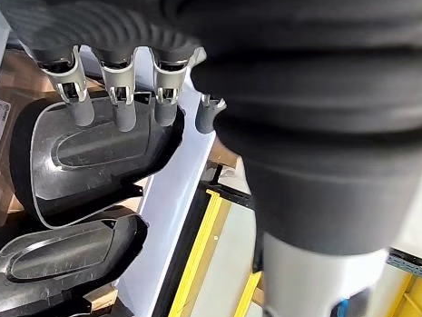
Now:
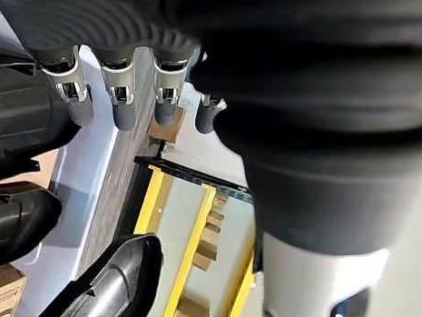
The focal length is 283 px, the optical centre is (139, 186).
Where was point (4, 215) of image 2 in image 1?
[100, 239]
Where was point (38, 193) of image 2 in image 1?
[130, 218]
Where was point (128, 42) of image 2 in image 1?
on the gripper
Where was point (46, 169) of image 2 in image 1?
hidden
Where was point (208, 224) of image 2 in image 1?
hidden
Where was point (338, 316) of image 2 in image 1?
on the gripper
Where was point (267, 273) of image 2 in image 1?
on the gripper
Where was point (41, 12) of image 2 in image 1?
on the gripper
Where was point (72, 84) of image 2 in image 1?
on the gripper
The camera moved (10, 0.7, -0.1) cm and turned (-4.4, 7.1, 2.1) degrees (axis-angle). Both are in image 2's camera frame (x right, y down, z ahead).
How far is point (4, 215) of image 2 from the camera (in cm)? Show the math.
In image 1: (100, 239)
Lens distortion: small
Corrected for the turn = (100, 239) rotated by (4.4, -7.1, -2.1) degrees = (66, 220)
Disparity in x = 66 - 4 = 62 px
Pixels from centre = 66 - 139 = -73 px
Depth = (focal length * move right - pixels from centre * move ahead) / disparity = (283 * 10 - (-73) * (-0.1)) / 62 = (2830 - 7.3) / 62 = 2822.7 / 62 = 45.5 cm
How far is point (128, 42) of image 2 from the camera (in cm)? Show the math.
In image 1: it moves with the camera, so can't triangulate
Estimated depth: about 8.7 cm
